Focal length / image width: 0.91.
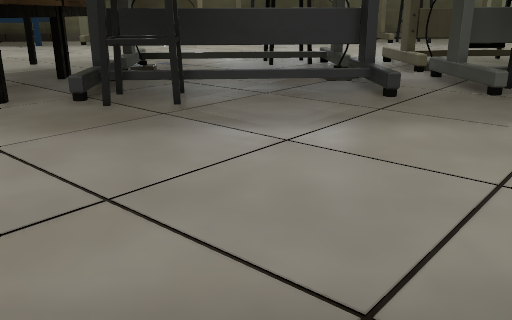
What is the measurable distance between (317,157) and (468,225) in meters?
0.326

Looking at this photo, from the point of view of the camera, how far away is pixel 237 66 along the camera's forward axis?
2.314 m

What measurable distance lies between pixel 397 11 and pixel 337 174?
12.934 feet

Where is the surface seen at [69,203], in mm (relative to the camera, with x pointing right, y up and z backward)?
(-260, -61, -654)

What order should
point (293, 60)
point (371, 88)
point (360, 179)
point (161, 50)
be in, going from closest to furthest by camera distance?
point (360, 179), point (371, 88), point (293, 60), point (161, 50)

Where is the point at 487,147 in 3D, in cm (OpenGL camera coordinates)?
(45.2, 2.4, -91.5)

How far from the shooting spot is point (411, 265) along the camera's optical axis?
0.490m

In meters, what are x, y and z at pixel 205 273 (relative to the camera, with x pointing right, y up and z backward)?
(-0.051, -0.115, -0.476)

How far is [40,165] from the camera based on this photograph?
2.682 feet

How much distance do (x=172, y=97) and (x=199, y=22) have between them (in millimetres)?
370

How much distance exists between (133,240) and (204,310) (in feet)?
0.547

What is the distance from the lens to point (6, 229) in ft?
1.888

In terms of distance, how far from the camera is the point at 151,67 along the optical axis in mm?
2017

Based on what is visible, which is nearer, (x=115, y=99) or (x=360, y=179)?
(x=360, y=179)

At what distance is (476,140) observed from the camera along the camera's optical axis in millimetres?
965

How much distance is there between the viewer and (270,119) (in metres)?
1.163

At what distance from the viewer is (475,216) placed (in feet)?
1.992

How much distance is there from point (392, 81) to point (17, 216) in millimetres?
1146

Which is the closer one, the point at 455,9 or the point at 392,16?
the point at 455,9

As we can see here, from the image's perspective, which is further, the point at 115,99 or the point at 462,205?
the point at 115,99

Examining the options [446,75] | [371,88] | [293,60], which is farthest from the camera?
[293,60]

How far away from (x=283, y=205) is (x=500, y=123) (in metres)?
0.731

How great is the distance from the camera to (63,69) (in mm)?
1870
